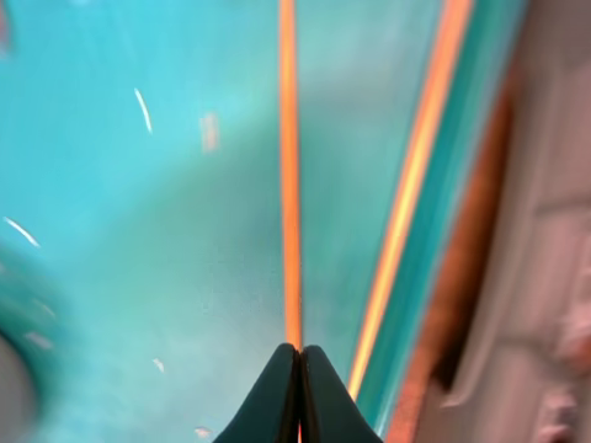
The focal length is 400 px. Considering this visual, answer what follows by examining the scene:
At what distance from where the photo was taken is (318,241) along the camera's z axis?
19.6cm

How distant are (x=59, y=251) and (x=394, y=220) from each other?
166mm

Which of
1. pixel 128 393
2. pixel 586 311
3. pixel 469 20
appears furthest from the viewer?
pixel 128 393

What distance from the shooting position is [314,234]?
196 millimetres

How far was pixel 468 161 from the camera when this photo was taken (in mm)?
181

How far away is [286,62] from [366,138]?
0.05 metres

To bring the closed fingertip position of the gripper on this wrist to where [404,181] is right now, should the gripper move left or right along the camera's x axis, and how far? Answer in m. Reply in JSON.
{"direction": "right", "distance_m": 0.051}

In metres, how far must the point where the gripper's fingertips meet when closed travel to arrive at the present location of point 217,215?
0.11

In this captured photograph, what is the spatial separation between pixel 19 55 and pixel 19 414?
0.576 ft

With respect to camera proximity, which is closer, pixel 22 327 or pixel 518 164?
pixel 518 164

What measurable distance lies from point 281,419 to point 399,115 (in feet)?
0.51

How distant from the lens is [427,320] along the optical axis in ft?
0.66

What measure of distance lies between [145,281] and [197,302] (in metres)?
0.03

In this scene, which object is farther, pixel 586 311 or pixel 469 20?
pixel 586 311

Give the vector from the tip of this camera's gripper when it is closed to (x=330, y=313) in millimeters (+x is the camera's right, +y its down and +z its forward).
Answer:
(18, 12, 109)

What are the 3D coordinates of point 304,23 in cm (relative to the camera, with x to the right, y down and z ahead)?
(0.4, -8.8, 17.6)

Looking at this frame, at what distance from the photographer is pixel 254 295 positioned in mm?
202

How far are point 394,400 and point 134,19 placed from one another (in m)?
0.22

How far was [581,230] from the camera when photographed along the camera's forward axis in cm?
18.3

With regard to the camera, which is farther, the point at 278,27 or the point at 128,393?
the point at 128,393

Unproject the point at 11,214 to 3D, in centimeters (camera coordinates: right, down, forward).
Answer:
(-14.0, -0.3, 19.6)

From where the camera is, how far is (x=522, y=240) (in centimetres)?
18.4

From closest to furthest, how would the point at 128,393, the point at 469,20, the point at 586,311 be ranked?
the point at 469,20 < the point at 586,311 < the point at 128,393

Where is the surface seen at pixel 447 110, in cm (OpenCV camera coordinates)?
(6.9, -5.0, 17.9)

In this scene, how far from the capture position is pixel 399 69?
0.18 m

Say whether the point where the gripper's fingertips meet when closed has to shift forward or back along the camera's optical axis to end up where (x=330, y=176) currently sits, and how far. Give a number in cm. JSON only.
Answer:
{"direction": "forward", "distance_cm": 9.5}

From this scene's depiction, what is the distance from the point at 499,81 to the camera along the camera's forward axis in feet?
0.57
